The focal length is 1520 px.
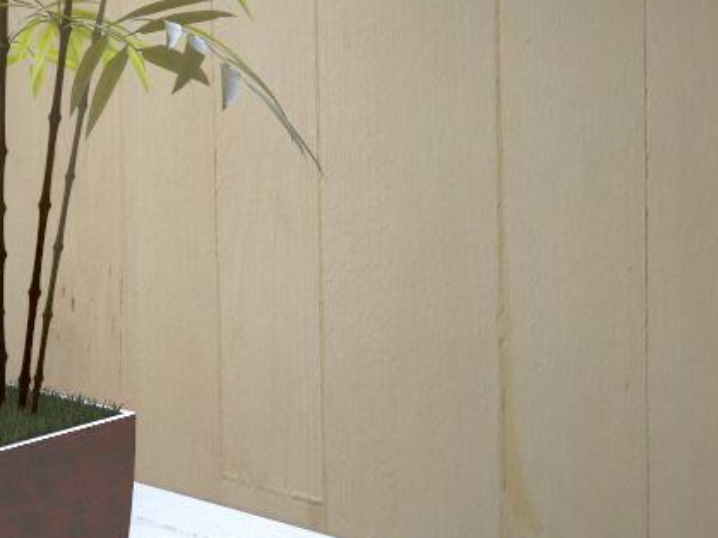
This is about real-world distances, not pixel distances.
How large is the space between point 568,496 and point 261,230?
52 cm

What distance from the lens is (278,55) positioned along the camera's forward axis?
74.6 inches

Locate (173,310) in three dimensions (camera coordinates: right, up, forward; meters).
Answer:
(-0.25, -0.06, 2.08)

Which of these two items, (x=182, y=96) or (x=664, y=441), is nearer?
(x=664, y=441)

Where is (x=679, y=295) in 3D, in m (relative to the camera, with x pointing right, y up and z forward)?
(0.33, -0.03, 1.60)

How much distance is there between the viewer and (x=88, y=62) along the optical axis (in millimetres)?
1315

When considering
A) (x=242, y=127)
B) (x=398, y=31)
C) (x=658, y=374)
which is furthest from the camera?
(x=242, y=127)

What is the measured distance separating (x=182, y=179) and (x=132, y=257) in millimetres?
155

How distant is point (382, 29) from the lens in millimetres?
1786

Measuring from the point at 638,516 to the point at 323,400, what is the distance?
44 cm

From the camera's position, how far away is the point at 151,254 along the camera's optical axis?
6.85 ft

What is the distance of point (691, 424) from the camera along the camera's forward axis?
5.28 feet

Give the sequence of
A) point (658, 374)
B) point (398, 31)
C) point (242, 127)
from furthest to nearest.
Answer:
point (242, 127) → point (398, 31) → point (658, 374)

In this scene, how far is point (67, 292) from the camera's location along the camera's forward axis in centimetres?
221

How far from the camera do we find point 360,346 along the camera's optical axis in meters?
1.87

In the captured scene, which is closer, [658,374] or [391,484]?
[658,374]

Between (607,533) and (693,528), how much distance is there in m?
0.10

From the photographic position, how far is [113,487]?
4.83 ft

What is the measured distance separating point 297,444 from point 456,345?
0.30 meters

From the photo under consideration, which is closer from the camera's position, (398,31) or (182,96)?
(398,31)

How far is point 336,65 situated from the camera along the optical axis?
72.3 inches

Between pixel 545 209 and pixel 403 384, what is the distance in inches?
11.8

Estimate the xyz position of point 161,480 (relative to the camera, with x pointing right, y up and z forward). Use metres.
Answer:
(-0.27, -0.29, 2.13)
